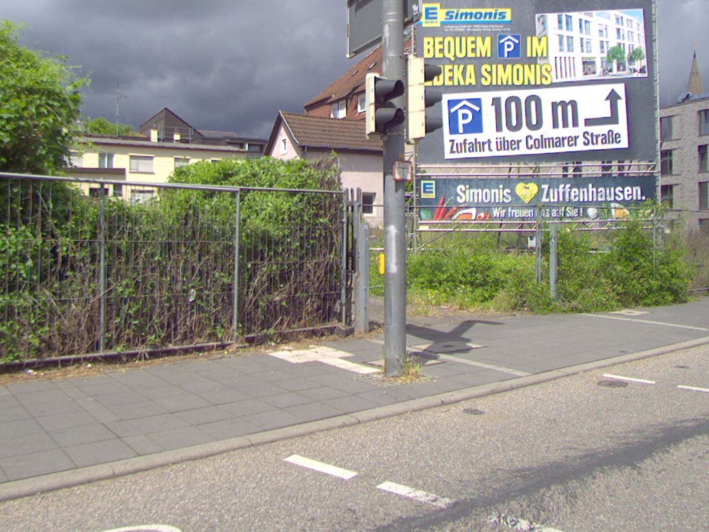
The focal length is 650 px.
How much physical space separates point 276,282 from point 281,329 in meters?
0.63

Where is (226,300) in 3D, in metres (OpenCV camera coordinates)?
(-1.59, 0.41, 7.93)

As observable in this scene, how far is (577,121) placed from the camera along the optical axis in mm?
16418

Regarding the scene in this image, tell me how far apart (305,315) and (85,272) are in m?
3.03

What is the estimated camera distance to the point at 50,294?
21.6ft

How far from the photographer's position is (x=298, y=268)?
8760mm

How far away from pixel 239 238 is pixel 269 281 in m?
1.25

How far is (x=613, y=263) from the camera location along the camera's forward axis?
13.7 metres

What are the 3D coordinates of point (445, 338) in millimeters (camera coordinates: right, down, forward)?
(1225, 947, 9088)

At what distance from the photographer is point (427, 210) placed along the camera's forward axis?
16.3 m

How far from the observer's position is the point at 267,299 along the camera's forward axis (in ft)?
27.1

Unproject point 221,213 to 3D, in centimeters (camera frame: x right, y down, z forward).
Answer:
(-170, -64, 811)

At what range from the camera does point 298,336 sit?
867 centimetres

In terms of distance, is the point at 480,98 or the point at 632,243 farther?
the point at 480,98

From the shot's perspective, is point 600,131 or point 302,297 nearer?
point 302,297

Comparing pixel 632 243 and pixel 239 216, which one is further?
pixel 632 243

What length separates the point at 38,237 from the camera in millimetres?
6473

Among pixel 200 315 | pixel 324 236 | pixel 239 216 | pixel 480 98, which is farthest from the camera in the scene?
pixel 480 98

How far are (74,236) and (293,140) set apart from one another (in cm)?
2160

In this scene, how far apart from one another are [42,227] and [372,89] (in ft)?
12.7

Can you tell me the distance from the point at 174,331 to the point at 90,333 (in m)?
0.98

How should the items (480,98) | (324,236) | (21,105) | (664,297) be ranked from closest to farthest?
(21,105) < (324,236) < (664,297) < (480,98)

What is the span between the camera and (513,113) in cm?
1631
